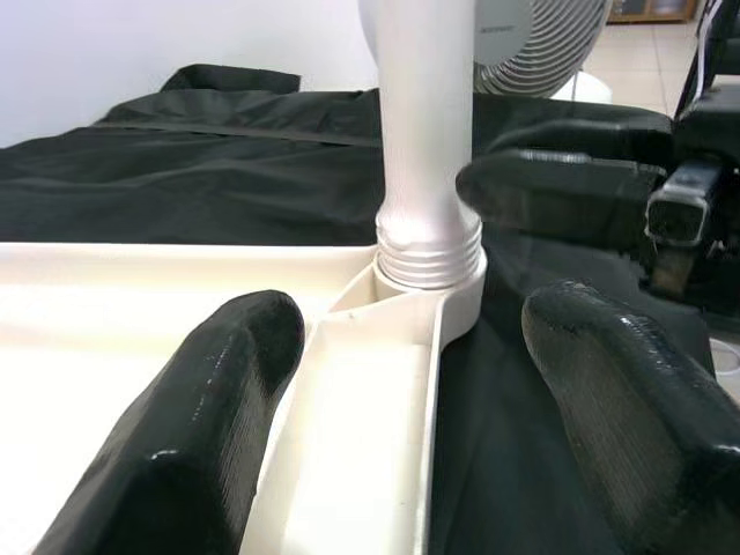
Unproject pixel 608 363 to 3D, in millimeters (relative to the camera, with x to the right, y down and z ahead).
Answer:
(34, 13, 70)

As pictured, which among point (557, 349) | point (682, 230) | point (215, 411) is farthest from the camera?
point (682, 230)

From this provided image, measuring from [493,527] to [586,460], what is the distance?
8.8 centimetres

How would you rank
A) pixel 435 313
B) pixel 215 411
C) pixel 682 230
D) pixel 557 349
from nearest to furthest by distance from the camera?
pixel 215 411, pixel 557 349, pixel 682 230, pixel 435 313

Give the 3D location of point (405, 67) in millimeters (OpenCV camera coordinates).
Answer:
(11, -75, 169)

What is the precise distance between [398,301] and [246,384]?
0.13 m

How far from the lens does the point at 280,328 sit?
3.62 inches

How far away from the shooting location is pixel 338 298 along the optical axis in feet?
0.69

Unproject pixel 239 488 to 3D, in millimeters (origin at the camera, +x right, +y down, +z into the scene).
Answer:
(-19, 30, 67)

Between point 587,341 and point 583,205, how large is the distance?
0.271 ft

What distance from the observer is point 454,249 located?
7.65 inches

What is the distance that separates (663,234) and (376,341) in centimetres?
11.2

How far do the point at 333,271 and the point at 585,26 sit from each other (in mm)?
446

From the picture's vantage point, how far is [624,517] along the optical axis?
67 mm

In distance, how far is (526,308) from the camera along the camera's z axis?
4.01 inches

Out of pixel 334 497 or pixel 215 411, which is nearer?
pixel 215 411

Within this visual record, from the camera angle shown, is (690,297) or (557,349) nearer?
(557,349)

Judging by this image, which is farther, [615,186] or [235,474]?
[615,186]

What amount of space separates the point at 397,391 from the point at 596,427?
4.51 inches

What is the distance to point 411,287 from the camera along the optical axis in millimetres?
198

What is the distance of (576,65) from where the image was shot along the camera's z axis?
0.52m

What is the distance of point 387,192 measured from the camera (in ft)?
0.66

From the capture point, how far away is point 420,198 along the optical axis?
18.9 cm
